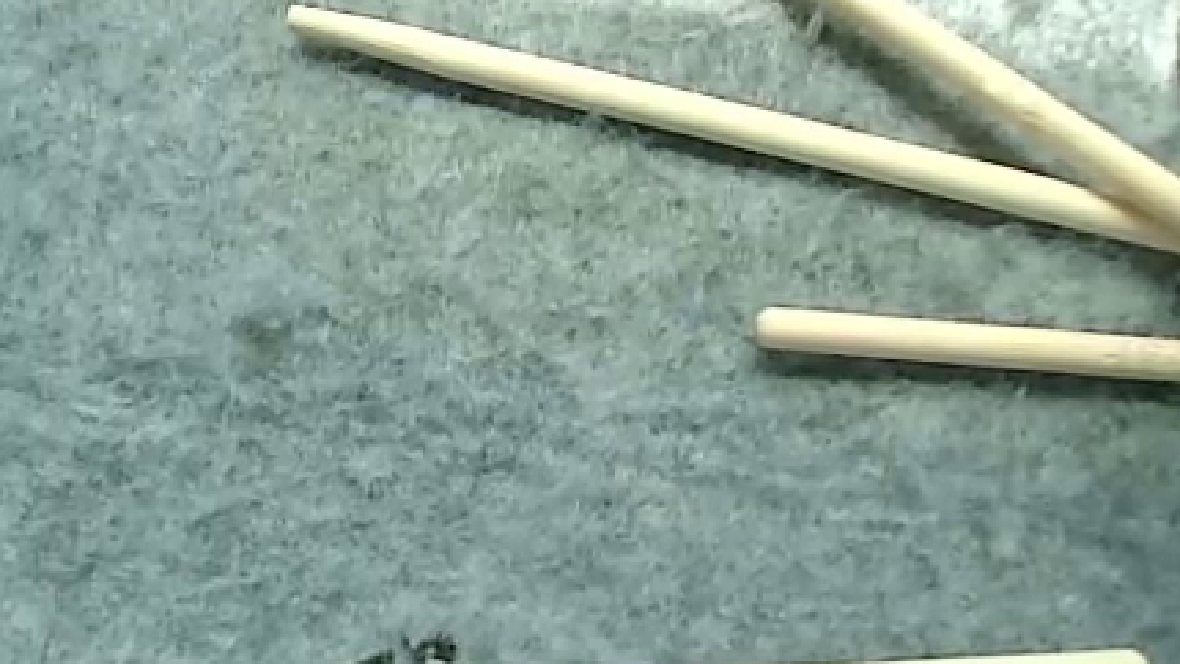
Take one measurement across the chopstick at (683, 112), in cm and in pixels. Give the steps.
Actual size ≈ 12.4 cm
Endpoints: (290, 18), (1160, 226)
Size in the image = √((1160 − 290)² + (226 − 18)²) = 895 px
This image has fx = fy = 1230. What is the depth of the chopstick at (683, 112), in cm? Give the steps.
Depth = focal length × actual size ÷ size in the image = 1230 × 12.4 ÷ 895 = 17.0 cm
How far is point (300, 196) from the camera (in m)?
0.180
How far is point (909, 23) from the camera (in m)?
0.172
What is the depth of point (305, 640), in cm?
16.9
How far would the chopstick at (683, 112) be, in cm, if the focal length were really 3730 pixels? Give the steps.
Depth = focal length × actual size ÷ size in the image = 3730 × 12.4 ÷ 895 = 51.7 cm
